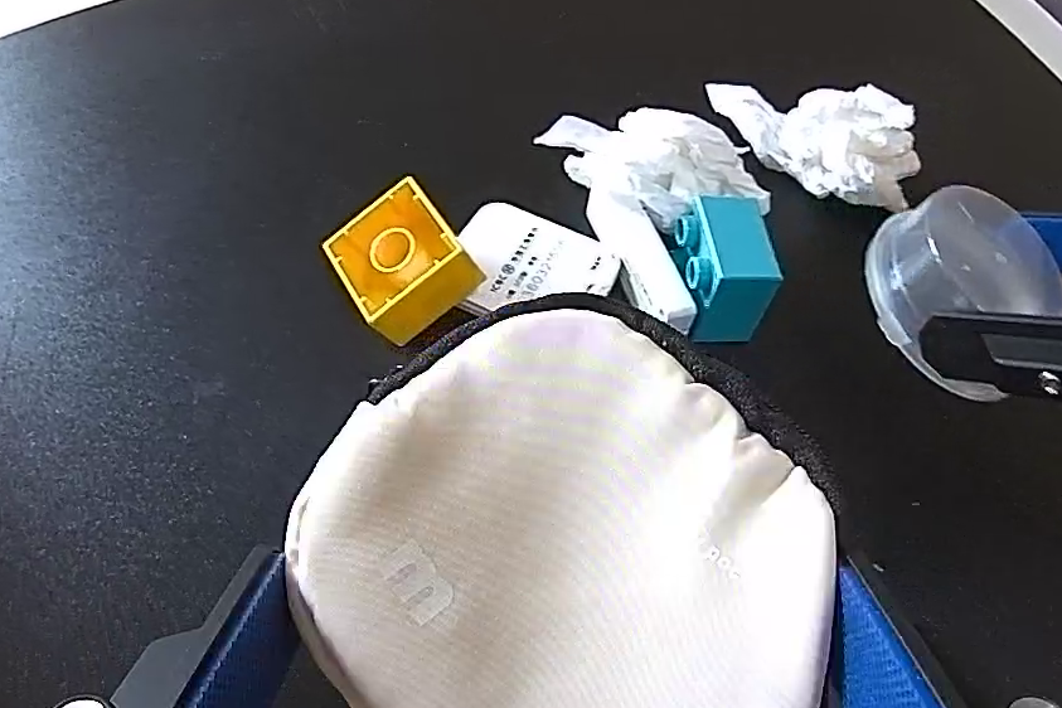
Which would be the incorrect pick if the instruction was 'take the one on the left in this view', the white padded zip pouch or the yellow block @ <398, 261>? the white padded zip pouch
To correct an aim that landed on the white padded zip pouch when the yellow block @ <398, 261> was the target, which way in the image should it move, right or left? left
With only the camera's flash as light, would the yellow block @ <398, 261> receive more flash light than the white padded zip pouch? no
If the arm's fingers were set just wide enough for the yellow block @ <398, 261>, would they be too narrow for the white padded zip pouch? yes
In a re-render with exponential distance fog, which would show weaker contrast, the white padded zip pouch or the yellow block @ <398, 261>? the yellow block
